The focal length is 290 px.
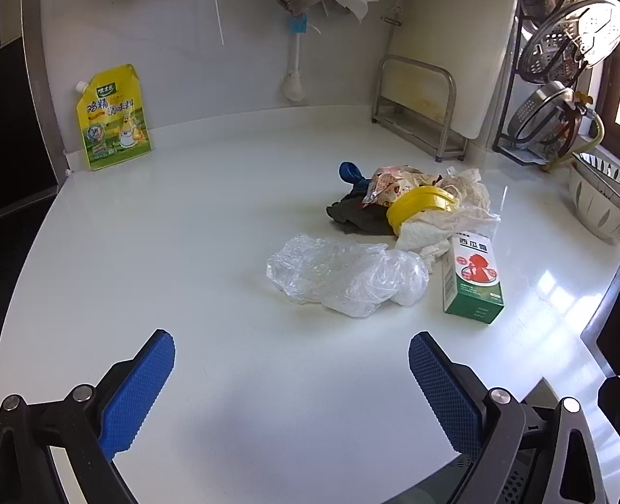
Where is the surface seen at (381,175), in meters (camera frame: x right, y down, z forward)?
(0.073, -0.076, 0.281)

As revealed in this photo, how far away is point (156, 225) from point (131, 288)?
0.316 ft

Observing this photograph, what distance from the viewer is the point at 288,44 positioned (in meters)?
0.46

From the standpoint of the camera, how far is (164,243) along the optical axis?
0.930 ft

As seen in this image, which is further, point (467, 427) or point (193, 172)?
point (193, 172)

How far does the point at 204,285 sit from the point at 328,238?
13.6 cm

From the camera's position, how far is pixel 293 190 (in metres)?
0.37

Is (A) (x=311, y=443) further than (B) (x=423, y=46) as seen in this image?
No

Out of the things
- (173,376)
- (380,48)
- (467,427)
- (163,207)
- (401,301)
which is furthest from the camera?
(380,48)

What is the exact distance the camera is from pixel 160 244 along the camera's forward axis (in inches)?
11.09

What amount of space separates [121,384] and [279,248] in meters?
0.23

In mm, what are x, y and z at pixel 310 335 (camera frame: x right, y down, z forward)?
(0, 64, 217)

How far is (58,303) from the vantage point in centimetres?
20.8

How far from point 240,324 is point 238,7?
1.696ft

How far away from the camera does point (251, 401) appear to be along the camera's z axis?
6.86 inches

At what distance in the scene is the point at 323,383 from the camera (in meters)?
0.19

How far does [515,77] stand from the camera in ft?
1.20

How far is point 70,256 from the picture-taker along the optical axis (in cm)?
25.6

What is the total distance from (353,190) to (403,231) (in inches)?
3.48

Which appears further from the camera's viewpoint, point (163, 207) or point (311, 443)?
point (163, 207)

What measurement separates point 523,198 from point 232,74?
0.58 m

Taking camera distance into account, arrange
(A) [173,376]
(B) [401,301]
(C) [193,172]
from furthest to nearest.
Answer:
1. (C) [193,172]
2. (B) [401,301]
3. (A) [173,376]

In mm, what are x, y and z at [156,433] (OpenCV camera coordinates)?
(-99, 121, 146)
